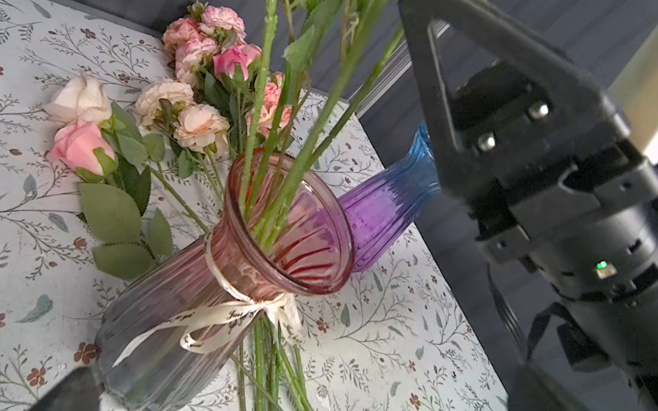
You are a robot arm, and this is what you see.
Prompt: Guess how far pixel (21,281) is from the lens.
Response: ~13.2 inches

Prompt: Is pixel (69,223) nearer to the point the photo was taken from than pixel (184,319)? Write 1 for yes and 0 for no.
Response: 0

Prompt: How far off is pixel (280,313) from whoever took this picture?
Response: ~11.2 inches

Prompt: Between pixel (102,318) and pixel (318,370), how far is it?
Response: ~9.6 inches

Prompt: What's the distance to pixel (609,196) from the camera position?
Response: ~6.3 inches

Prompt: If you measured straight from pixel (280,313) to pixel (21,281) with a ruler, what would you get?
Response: ~8.8 inches

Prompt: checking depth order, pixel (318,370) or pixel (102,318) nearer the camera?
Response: pixel (102,318)

